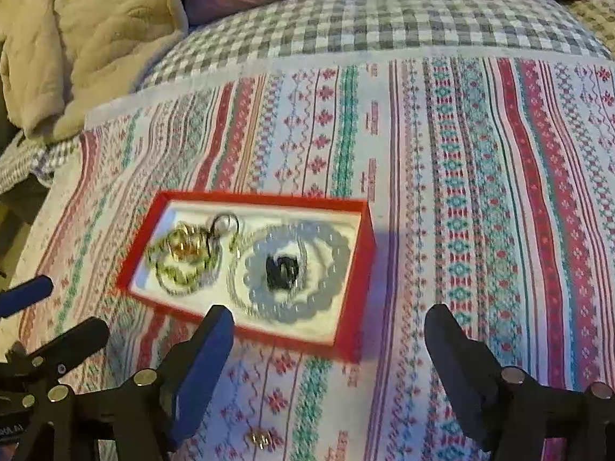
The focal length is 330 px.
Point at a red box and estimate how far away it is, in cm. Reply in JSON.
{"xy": [345, 343], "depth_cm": 18.2}
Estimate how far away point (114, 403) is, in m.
0.06
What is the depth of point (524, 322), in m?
0.19
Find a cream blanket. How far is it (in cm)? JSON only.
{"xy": [98, 11], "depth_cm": 48.9}
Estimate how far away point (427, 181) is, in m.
0.26
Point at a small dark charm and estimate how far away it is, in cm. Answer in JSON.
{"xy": [283, 270], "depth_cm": 20.8}
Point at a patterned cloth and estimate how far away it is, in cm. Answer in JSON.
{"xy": [512, 178], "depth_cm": 24.4}
